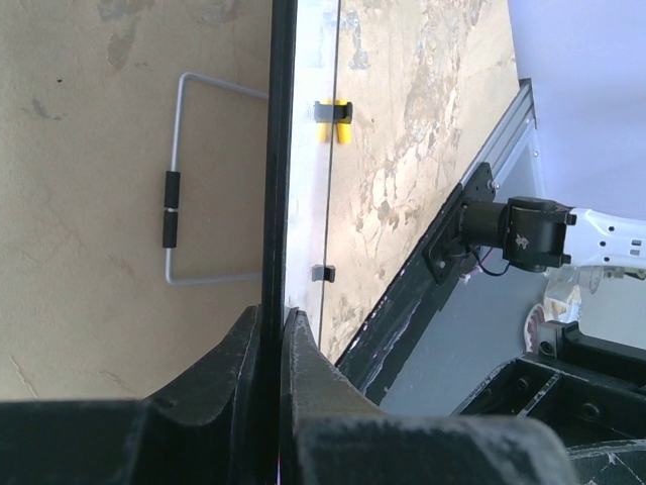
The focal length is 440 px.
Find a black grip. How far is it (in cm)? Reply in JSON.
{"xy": [170, 216], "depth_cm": 31.6}
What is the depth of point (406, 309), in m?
0.57
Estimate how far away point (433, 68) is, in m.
0.53
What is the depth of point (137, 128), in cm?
29.1
